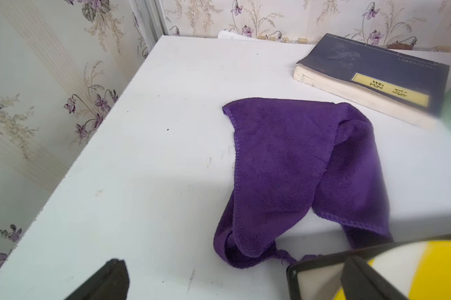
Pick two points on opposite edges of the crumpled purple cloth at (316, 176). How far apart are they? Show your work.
Real size: about 15.6 cm
Edge pixels: (234, 184), (382, 171)
Size in the image = sqrt((382 - 234)^2 + (184 - 171)^2) = 149 px
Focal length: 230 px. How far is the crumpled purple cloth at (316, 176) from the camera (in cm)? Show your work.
Distance from the camera = focal length * real size / size in the image = 230 * 15.6 / 149 = 24.1 cm
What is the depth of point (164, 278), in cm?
20.6
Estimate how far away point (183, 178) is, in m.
0.265
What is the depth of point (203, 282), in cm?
20.2
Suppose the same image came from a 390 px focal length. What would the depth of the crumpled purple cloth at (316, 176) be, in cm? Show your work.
Distance from the camera = focal length * real size / size in the image = 390 * 15.6 / 149 = 40.8 cm
